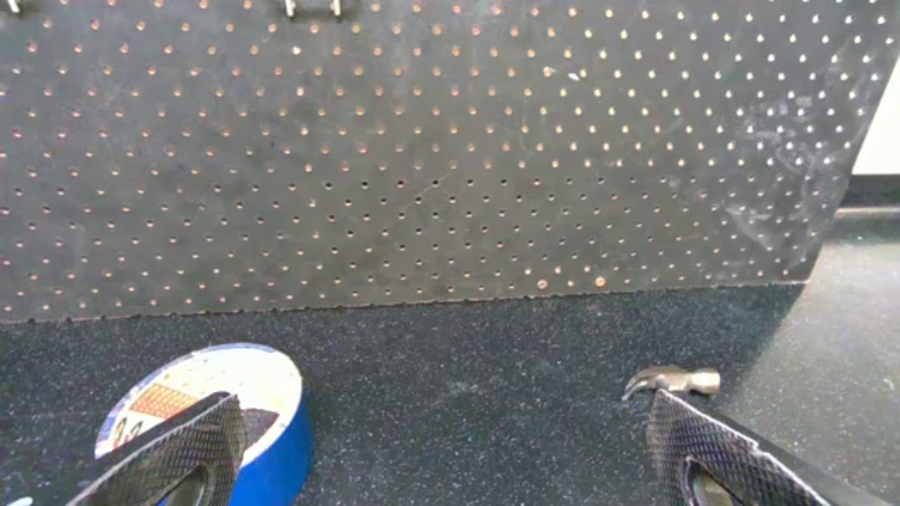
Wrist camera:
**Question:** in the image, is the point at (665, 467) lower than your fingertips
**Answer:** yes

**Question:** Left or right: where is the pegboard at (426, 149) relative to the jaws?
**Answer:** left

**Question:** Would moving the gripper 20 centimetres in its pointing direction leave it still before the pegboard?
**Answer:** yes

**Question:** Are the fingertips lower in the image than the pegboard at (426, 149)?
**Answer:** yes

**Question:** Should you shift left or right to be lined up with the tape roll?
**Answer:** left

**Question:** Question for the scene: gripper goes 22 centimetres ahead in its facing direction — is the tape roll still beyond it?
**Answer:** no

